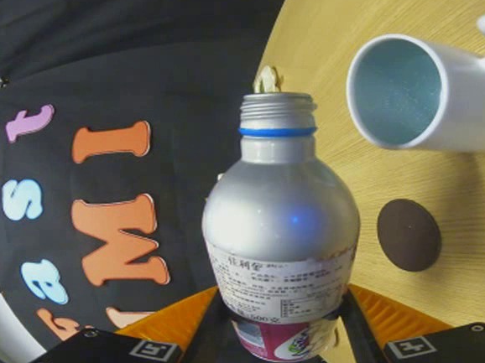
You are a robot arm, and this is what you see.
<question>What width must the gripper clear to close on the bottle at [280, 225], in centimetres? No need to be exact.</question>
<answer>6 centimetres</answer>
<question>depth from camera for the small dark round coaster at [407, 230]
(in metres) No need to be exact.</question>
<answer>0.21 metres</answer>
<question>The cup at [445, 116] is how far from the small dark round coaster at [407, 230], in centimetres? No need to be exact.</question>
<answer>16 centimetres</answer>
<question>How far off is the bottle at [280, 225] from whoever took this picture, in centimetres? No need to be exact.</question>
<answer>9 centimetres</answer>
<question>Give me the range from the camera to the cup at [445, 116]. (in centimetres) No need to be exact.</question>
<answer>8 centimetres</answer>
